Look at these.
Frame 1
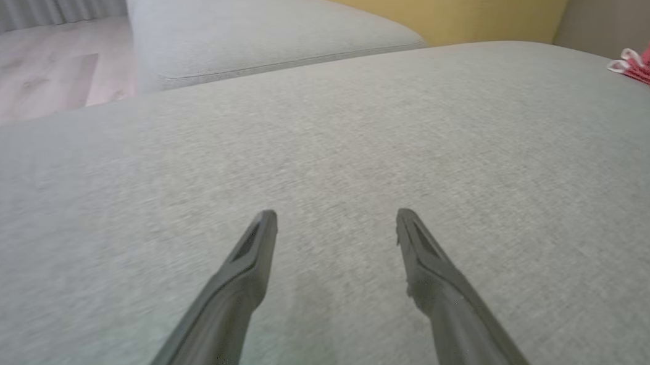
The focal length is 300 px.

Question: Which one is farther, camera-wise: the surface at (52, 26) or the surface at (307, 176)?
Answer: surface at (52, 26)

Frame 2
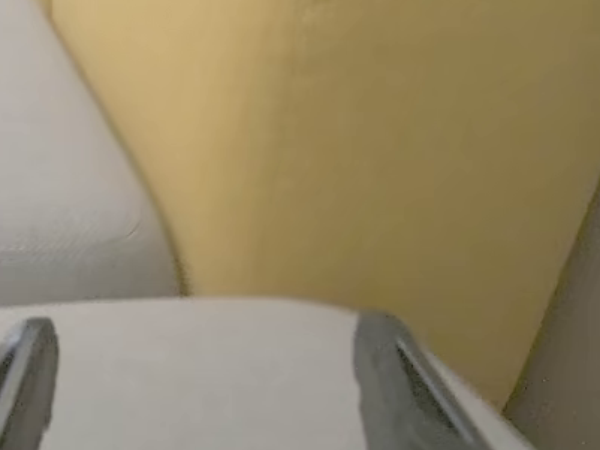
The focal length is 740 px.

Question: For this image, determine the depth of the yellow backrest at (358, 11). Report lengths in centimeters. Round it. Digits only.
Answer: 47

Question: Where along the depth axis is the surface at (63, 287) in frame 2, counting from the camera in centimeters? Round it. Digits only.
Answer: 52

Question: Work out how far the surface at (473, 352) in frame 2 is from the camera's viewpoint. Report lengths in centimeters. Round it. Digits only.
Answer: 63

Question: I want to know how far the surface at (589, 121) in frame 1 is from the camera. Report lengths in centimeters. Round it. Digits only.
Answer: 22

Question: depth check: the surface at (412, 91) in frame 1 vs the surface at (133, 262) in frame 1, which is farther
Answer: surface at (412, 91) in frame 1

